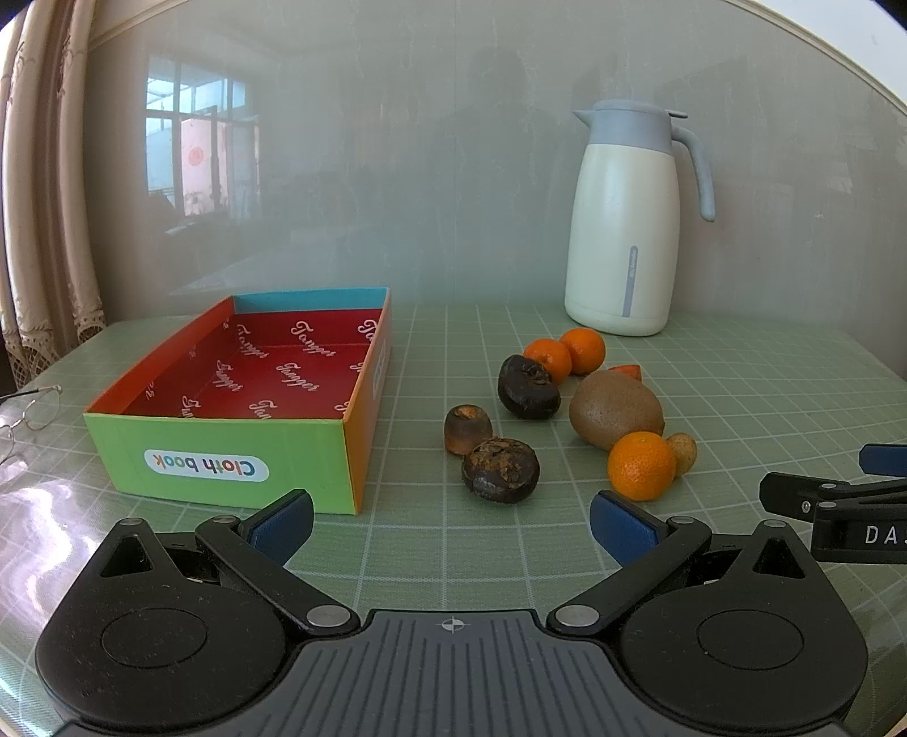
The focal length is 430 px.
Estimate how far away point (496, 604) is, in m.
0.163
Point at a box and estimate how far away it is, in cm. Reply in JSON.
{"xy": [259, 402], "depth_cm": 30.4}
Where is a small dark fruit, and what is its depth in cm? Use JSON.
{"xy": [467, 426], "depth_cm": 24.7}
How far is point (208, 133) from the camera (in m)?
0.442
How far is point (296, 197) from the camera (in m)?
0.493
